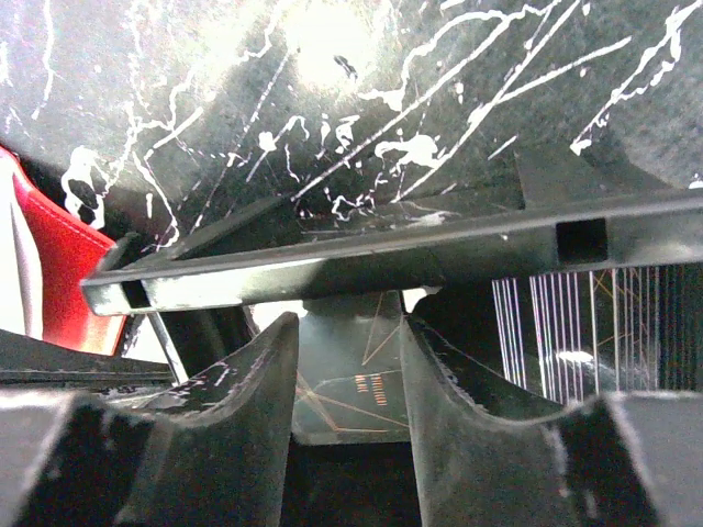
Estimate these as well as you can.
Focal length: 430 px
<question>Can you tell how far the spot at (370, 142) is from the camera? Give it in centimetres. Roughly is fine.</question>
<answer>Estimated at 15 centimetres.</answer>
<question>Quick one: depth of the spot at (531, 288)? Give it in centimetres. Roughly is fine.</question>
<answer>About 12 centimetres from the camera.</answer>
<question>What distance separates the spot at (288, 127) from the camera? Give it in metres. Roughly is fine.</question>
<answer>0.15 metres, roughly.</answer>
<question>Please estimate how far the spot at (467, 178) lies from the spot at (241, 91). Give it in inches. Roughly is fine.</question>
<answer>Estimated: 3 inches.</answer>
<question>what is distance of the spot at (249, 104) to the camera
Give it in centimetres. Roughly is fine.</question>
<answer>I'd say 15 centimetres.</answer>
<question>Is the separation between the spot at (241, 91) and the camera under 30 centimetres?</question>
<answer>yes</answer>
